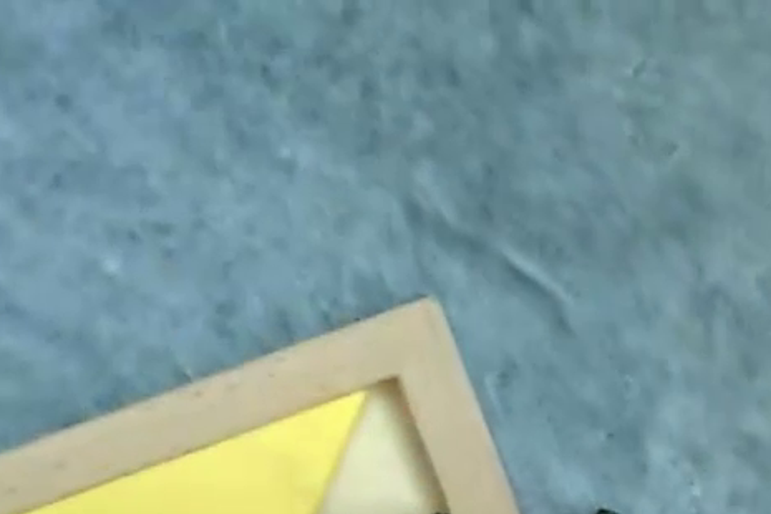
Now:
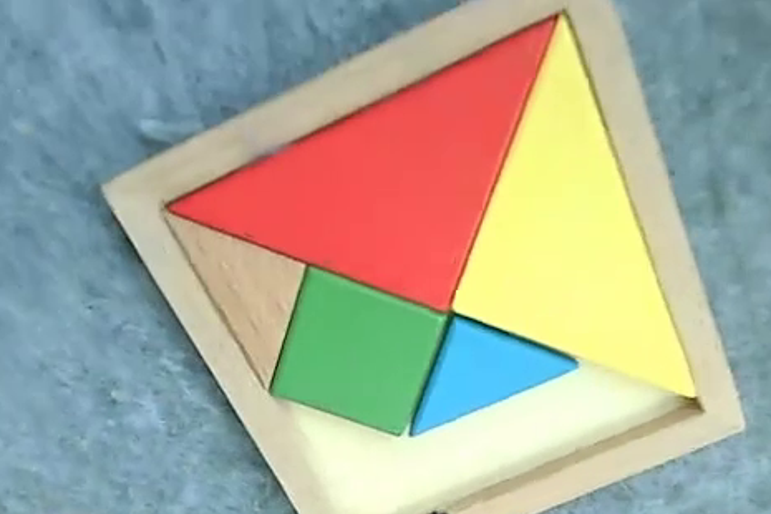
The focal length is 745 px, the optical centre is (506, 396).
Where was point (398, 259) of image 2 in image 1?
out of view
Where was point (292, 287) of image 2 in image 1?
out of view
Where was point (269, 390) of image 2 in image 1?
out of view
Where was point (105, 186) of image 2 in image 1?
out of view
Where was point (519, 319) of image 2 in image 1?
out of view
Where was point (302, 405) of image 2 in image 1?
out of view
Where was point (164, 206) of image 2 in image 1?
out of view
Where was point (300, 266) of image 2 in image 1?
out of view
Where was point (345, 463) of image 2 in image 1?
out of view
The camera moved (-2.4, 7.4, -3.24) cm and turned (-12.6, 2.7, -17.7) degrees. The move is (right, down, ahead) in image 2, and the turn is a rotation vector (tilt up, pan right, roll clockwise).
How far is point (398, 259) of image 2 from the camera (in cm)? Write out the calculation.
Match in image 1: out of view, so can't triangulate
Depth ≈ 16.8 cm
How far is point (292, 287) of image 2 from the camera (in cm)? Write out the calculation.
Match in image 1: out of view, so can't triangulate
Depth ≈ 17.1 cm
